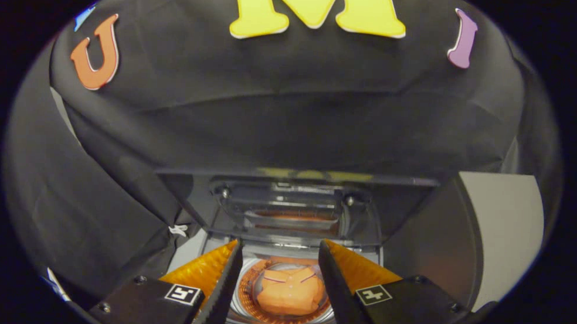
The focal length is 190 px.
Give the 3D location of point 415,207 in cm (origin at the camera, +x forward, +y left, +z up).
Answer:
(20.6, -17.3, -6.8)

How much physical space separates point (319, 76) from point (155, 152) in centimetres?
63.1

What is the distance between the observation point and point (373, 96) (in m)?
0.411

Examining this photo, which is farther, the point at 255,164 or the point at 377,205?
the point at 255,164

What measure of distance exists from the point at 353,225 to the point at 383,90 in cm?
37.3

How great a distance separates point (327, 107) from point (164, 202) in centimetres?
101.2

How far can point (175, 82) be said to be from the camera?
0.377m

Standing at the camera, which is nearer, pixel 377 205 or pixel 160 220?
pixel 377 205

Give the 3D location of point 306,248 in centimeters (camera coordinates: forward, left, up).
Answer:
(32.8, -3.7, -19.1)

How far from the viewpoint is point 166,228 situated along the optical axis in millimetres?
971

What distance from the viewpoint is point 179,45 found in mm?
294

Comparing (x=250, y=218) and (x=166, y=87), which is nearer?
(x=250, y=218)

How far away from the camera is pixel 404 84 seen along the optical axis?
37.1 centimetres

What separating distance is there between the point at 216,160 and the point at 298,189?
0.493 m

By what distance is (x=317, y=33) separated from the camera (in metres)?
0.295

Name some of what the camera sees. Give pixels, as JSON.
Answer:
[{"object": "pale panel", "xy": [502, 232]}, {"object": "orange garment", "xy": [291, 293]}]

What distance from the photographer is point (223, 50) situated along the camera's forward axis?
12.73 inches

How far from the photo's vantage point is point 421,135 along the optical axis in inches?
19.28
